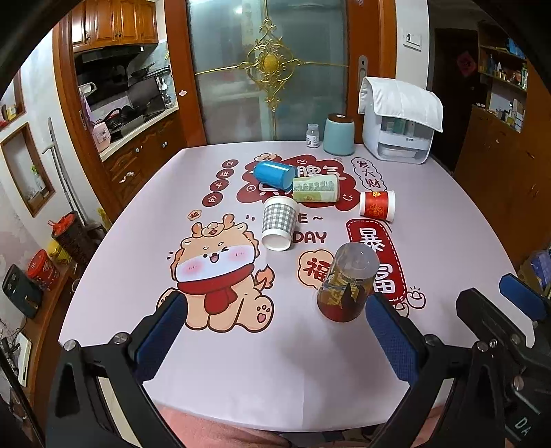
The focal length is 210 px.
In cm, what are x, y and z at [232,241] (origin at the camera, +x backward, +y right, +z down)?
(-42.7, -8.4, 1.6)

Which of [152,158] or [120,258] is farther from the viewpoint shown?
[152,158]

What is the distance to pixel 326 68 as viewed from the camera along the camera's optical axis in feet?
2.01

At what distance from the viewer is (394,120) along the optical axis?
57.2cm

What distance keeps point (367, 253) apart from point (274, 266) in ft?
0.60

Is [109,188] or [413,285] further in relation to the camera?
[109,188]

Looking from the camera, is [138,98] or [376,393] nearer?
[376,393]

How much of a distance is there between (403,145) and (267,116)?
546 millimetres

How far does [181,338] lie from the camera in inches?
11.21

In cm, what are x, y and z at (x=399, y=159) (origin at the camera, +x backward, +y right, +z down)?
(-65.4, 46.8, -27.7)

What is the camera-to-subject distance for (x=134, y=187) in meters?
1.38

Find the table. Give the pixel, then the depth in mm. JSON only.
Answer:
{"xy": [448, 241], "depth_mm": 387}

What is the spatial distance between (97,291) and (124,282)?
0.09 meters

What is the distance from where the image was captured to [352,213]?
0.47 meters

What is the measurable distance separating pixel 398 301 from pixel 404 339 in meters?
0.30

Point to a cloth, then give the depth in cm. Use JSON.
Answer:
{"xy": [402, 101], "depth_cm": 48.6}

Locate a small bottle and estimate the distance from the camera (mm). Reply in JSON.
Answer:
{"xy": [312, 135], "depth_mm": 710}

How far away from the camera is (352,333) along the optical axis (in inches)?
11.01

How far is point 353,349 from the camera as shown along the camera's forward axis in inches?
10.32

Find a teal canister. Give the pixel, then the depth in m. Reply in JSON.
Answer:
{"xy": [339, 134], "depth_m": 0.630}

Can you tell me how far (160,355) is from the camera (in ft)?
0.24
